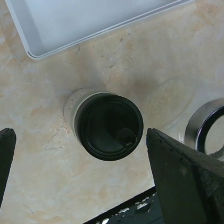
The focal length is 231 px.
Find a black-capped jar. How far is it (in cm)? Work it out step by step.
Location: (109, 126)
Edges: (78, 140), (131, 102)
Size in the image = √((131 - 78)² + (140 - 102)²) = 65 px
Actual size ≈ 6.0 cm
Depth = focal length × actual size / size in the image = 231 × 6.0 / 65 = 21.3 cm
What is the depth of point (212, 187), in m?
0.076
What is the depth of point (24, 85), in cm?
29.8
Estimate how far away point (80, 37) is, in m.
0.301
